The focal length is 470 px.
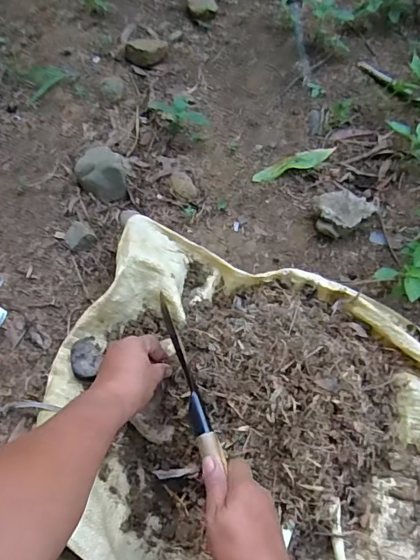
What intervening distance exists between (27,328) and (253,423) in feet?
1.170

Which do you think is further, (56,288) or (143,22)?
(143,22)

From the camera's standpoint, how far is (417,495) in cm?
55.6

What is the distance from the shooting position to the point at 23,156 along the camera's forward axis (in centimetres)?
84.5

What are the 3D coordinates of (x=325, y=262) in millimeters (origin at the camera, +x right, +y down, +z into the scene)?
(179, -27, 729)

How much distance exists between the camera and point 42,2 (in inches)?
42.20

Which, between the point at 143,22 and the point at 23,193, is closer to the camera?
the point at 23,193

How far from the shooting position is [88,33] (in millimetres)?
1032

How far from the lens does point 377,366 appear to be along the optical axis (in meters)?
0.628

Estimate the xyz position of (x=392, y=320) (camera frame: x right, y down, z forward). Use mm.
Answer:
(261, 58, 670)

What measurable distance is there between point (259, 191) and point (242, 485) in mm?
508

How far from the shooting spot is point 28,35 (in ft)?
3.344

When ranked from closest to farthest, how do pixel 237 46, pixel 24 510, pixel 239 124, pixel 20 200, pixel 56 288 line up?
1. pixel 24 510
2. pixel 56 288
3. pixel 20 200
4. pixel 239 124
5. pixel 237 46

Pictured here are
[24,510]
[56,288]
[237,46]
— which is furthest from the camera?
[237,46]

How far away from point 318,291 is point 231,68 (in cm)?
54.9

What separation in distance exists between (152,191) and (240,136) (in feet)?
0.677

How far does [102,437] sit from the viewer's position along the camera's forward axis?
386mm

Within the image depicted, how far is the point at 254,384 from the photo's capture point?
53.9 cm

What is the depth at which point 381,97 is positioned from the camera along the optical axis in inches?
35.37

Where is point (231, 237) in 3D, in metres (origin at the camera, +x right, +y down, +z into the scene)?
(0.035, -0.068, 0.757)

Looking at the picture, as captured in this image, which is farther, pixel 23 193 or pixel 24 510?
pixel 23 193

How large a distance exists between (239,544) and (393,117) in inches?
30.86

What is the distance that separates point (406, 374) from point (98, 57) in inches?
33.64
